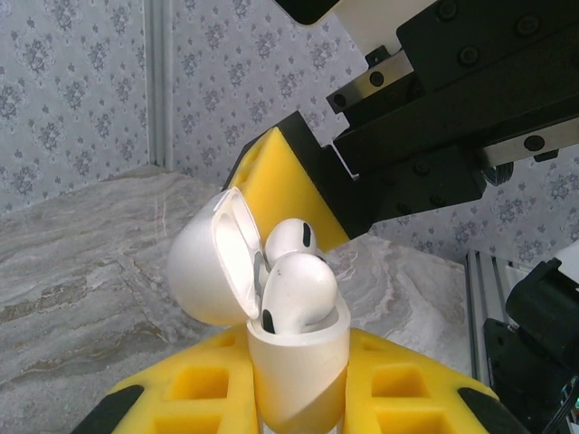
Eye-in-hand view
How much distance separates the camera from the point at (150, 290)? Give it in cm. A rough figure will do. around 46 centimetres
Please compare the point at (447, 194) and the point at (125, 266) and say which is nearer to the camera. the point at (447, 194)
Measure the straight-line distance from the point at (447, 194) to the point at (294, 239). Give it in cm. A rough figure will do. around 8 centimetres
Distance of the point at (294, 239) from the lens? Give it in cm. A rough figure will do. around 8 centimetres
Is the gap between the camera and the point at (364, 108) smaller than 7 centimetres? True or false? false
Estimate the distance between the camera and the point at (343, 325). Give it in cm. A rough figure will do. around 7 centimetres
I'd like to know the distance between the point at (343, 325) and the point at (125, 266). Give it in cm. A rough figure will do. around 49 centimetres
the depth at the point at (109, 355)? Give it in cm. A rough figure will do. around 36 centimetres
